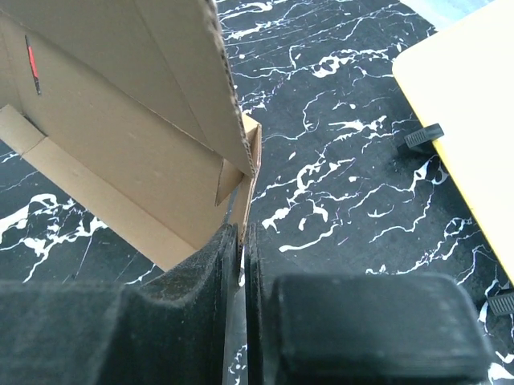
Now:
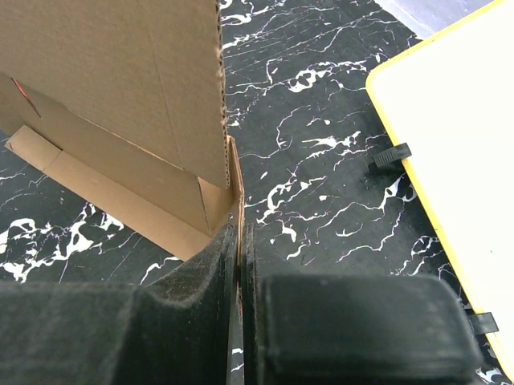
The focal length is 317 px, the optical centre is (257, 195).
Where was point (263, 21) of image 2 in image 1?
[284, 9]
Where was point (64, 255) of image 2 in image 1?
[88, 231]
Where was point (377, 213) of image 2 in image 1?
[408, 195]
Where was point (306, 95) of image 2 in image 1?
[330, 80]
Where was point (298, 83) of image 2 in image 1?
[322, 69]
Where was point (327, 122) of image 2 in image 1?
[352, 106]
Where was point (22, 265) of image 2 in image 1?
[43, 241]
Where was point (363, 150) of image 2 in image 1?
[390, 134]
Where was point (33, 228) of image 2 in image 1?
[54, 204]
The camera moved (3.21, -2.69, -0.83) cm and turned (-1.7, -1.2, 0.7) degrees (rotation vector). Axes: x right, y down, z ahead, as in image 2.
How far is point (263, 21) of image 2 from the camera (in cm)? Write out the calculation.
In image 1: (284, 9)
Lens distortion: small
Without the rotation = (284, 9) rotated by (1.7, 1.2, -0.7) degrees = (289, -5)
Disparity in x = 289 - 263 = 26 px
Pixels from centre = 289 - 257 = 32 px
Depth = (focal length * move right - pixels from centre * move ahead) / disparity = (317 * 3.21 - 32 * (-0.83)) / 26 = (1017.57 - (-26.56)) / 26 = 1044.13 / 26 = 40.2 cm
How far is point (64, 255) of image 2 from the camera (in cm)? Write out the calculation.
In image 1: (88, 231)
Lens distortion: small
Without the rotation = (88, 231) rotated by (1.7, 1.2, -0.7) degrees = (97, 223)
Disparity in x = 97 - 64 = 33 px
Pixels from centre = 97 - 257 = -160 px
Depth = (focal length * move right - pixels from centre * move ahead) / disparity = (317 * 3.21 - (-160) * (-0.83)) / 33 = (1017.57 - 132.8) / 33 = 884.77 / 33 = 26.8 cm
